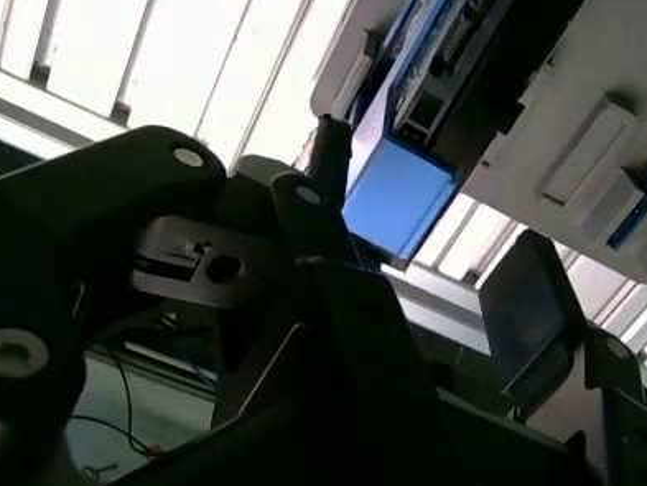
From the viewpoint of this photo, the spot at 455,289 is 35.8 centimetres away.
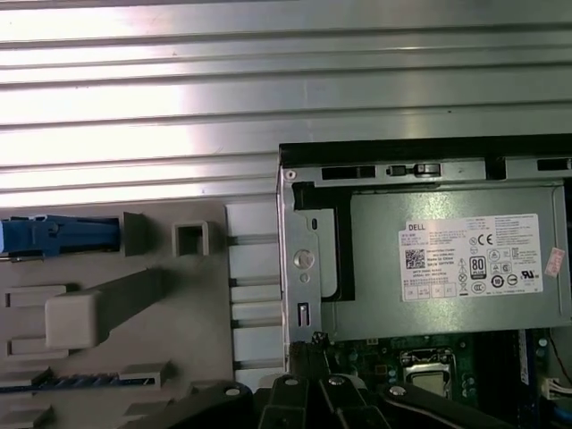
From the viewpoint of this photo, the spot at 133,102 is 33.9 centimetres away.
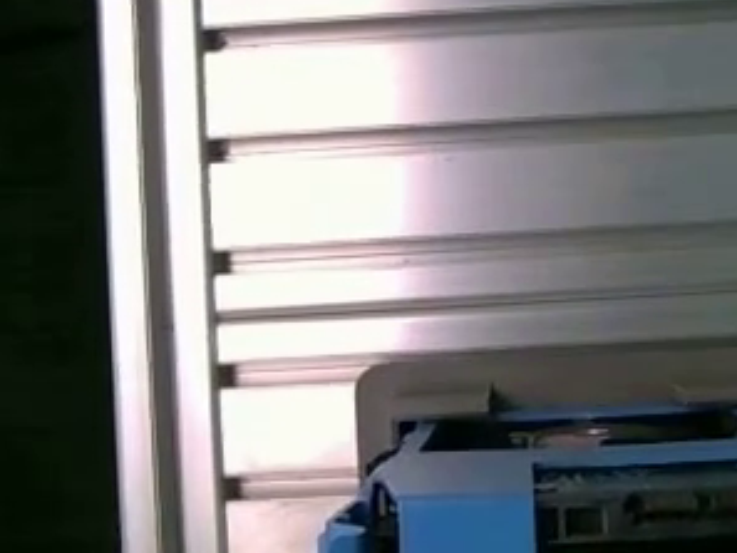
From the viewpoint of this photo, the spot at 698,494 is 18.8 centimetres away.
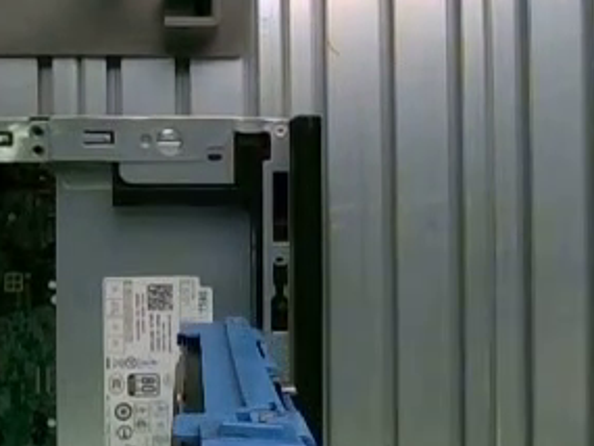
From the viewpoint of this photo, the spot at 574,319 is 50.7 centimetres away.
